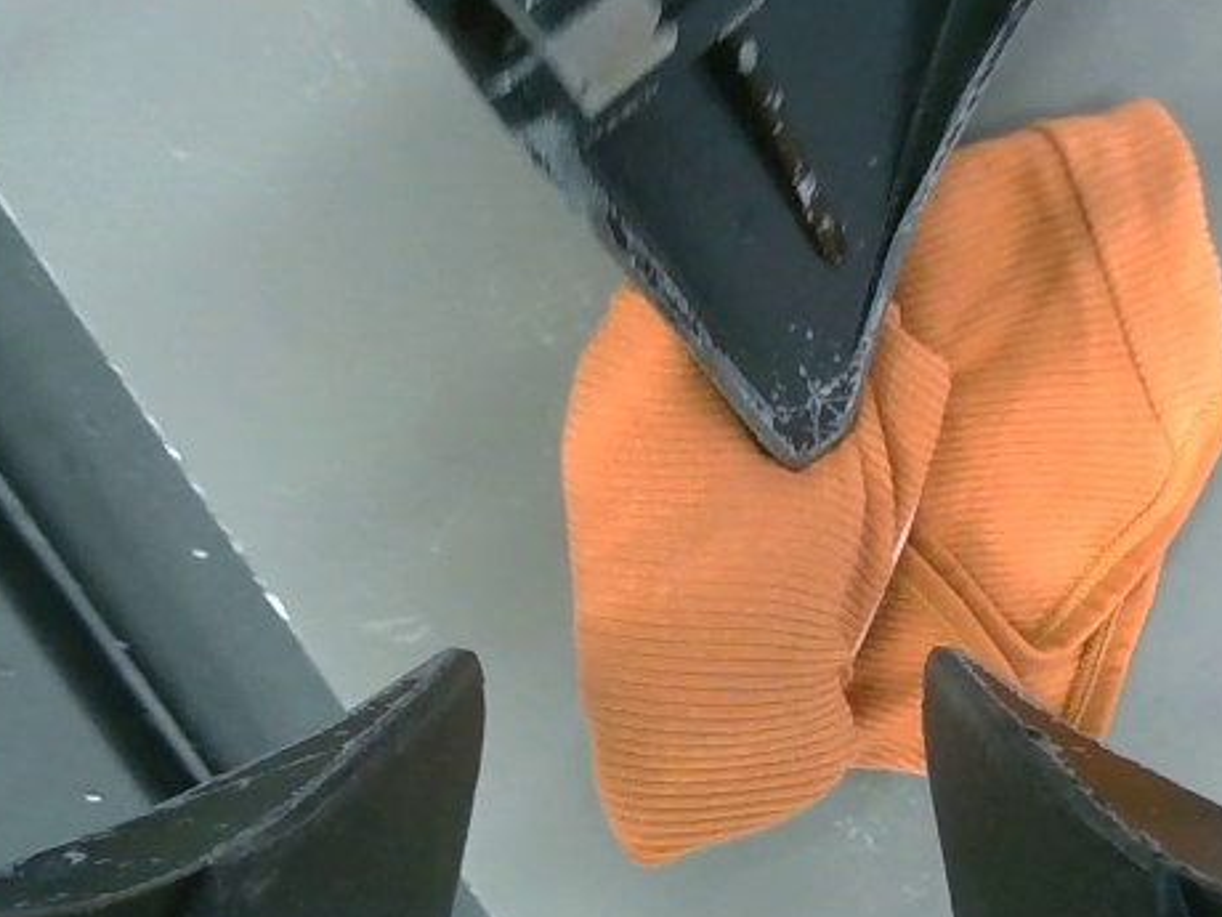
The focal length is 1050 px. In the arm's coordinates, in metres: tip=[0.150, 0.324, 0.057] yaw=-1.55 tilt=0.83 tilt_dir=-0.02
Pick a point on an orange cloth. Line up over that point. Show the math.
Orange cloth: at (1013, 482)
Where the gripper would land: (699, 661)
Error right in the picture ≈ 0.056 m
Error up in the picture ≈ 0.027 m
Picture right, in the arm's axes = (cos(yaw), sin(yaw)) = (cos(-1.55), sin(-1.55)) = (0.021, -1.000)
Picture up, in the arm's axes = (-sin(yaw), cos(yaw)) = (1.000, 0.021)
Move = error right × picture right + error up × picture up = 0.056 × (0.021, -1.000) + 0.027 × (1.000, 0.021) = (0.028, -0.055) m
New position = tip + move = (0.150, 0.324) + (0.028, -0.055) = (0.178, 0.269) m
Length of the move = √(0.028² + (-0.055)²) = 0.062 m
Lined up before moving (within 0.02 m)? 0.062 ≥ 0.02, so no
